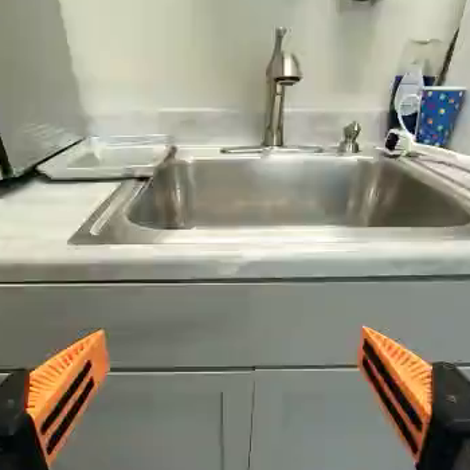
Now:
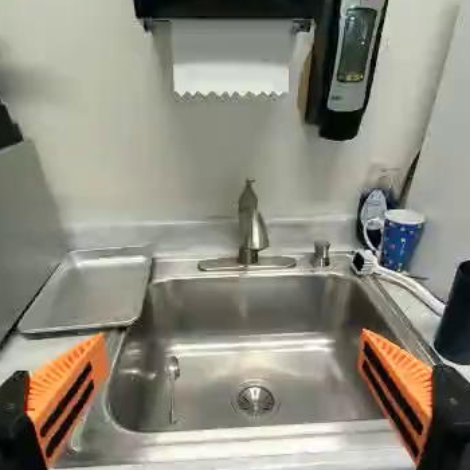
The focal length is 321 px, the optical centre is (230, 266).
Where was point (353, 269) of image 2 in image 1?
[386, 152]
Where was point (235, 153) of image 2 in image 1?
[264, 27]
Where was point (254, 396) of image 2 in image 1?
hidden
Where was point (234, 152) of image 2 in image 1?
[262, 26]
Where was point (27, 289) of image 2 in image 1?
[47, 146]
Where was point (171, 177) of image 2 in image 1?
[196, 55]
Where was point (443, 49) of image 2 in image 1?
out of view
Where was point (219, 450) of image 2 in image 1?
[246, 241]
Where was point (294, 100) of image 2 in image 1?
out of view
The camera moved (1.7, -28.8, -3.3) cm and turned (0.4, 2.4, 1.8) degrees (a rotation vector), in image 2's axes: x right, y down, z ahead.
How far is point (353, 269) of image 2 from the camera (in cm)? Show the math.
Match in image 1: (386, 152)
Lens distortion: small
With the camera's turn undone = (386, 152) rotated by (-0.4, -2.4, -1.8) degrees = (366, 152)
Shift in y = 152 - 269 = -117 px
Pixels from centre = 152 - 266 = -114 px
Depth = (focal length * move down - pixels from centre * move ahead) / shift = (321 * (-28.8) - (-114) * (-3.3)) / (-117) = (-9244.8 - 376.2) / (-117) = -9621 / (-117) = 82.2 cm
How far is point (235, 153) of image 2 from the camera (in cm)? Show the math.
Match in image 1: (264, 27)
Lens distortion: small
With the camera's turn undone = (264, 27) rotated by (-0.4, -2.4, -1.8) degrees = (243, 30)
Shift in y = 30 - 153 = -123 px
Pixels from centre = 30 - 266 = -236 px
Depth = (focal length * move down - pixels from centre * move ahead) / shift = (321 * (-28.8) - (-236) * (-3.3)) / (-123) = (-9244.8 - 778.8) / (-123) = -10023.6 / (-123) = 81.5 cm
